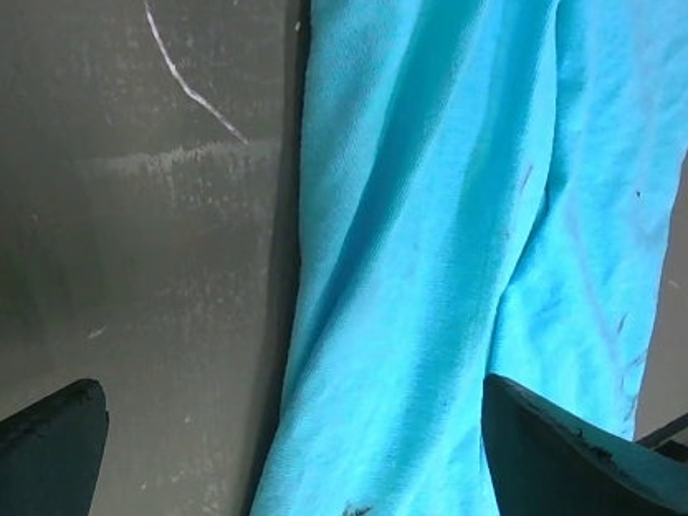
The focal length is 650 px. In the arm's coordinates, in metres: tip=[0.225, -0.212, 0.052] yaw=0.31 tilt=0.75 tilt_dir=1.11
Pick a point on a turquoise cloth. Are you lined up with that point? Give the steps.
Turquoise cloth: at (511, 62)
Going straight down, the gripper lands at: (215, 338)
Offset right in the image: about 0.086 m
Offset up in the image: about 0.071 m
Image right, in the arm's axes = (cos(yaw), sin(yaw)) = (cos(0.31), sin(0.31)) = (0.952, 0.305)
Image up, in the arm's axes = (-sin(yaw), cos(yaw)) = (-0.305, 0.952)
Move = offset right * image right + offset up * image up = 0.086 * (0.952, 0.305) + 0.071 * (-0.305, 0.952) = (0.060, 0.094) m
Target = tip + move = (0.225, -0.212) + (0.060, 0.094) = (0.285, -0.118) m
Distance to move = sqrt(0.060^2 + 0.094^2) = 0.112 m
Lined up (within 0.02 m)? 0.112 >= 0.02, so no
